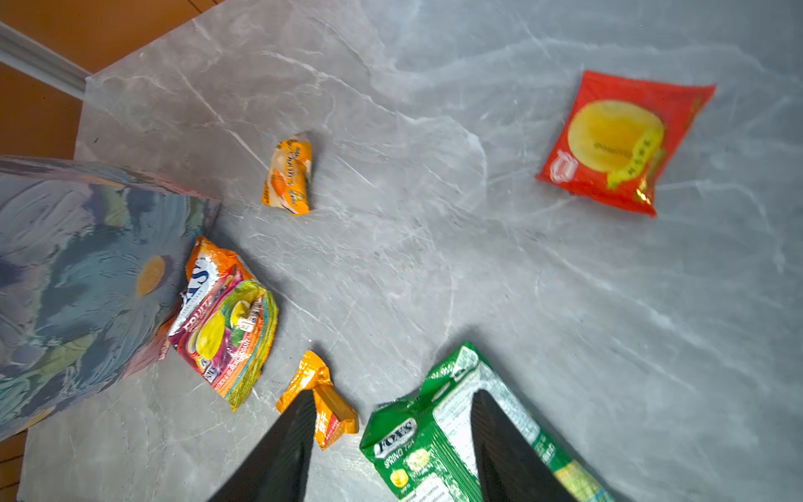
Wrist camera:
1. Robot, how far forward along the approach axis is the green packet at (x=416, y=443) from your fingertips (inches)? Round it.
Counting only the direction the gripper points, the green packet at (x=416, y=443) is ahead of the jaw tips by 3 inches.
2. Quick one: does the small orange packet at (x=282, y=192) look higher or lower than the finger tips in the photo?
The small orange packet at (x=282, y=192) is higher in the photo.
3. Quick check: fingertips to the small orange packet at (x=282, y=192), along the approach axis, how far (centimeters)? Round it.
The remaining forward travel before the fingers are even with the small orange packet at (x=282, y=192) is 24 centimeters.
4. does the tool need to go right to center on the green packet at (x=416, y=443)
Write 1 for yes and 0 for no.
1
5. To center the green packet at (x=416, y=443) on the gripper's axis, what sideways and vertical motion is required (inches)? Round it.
The in-plane displacement from the gripper axis to the green packet at (x=416, y=443) amounts to 1 inch right and 5 inches down.
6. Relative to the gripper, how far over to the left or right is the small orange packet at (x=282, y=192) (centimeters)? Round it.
With respect to the gripper tips, the lateral displacement of the small orange packet at (x=282, y=192) is 12 centimeters left.
